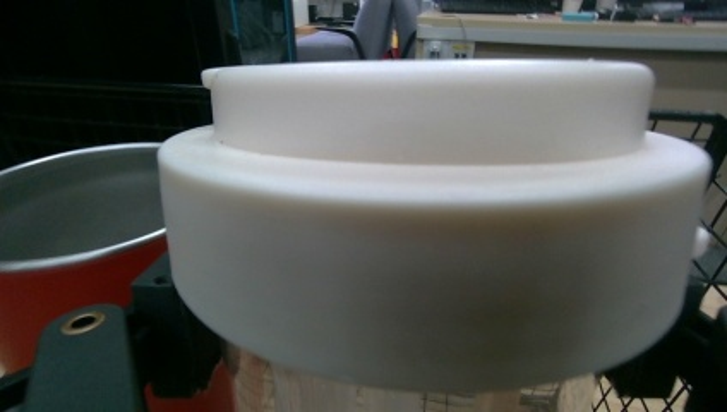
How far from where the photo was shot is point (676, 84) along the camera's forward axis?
1195 mm

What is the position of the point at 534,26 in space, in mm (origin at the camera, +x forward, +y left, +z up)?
(1190, -550, 575)

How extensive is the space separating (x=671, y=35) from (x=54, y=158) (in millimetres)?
1512

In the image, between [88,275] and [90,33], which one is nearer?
[88,275]

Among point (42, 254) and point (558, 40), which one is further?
point (558, 40)

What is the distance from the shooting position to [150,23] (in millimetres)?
1020

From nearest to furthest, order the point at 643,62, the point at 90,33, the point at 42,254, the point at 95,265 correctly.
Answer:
1. the point at 95,265
2. the point at 42,254
3. the point at 90,33
4. the point at 643,62

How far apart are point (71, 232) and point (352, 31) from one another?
3.09m

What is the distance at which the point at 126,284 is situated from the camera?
9.2 centimetres

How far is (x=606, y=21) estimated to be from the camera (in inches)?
47.93

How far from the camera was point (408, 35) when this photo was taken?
3.14m

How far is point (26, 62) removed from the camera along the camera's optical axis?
1048 mm

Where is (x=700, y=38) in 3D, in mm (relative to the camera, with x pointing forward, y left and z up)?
(1106, -1005, 497)

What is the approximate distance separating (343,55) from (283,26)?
147.1 cm

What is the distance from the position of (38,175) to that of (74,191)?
1.3 centimetres

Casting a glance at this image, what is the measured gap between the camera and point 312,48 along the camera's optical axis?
2828 mm

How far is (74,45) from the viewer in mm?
1033
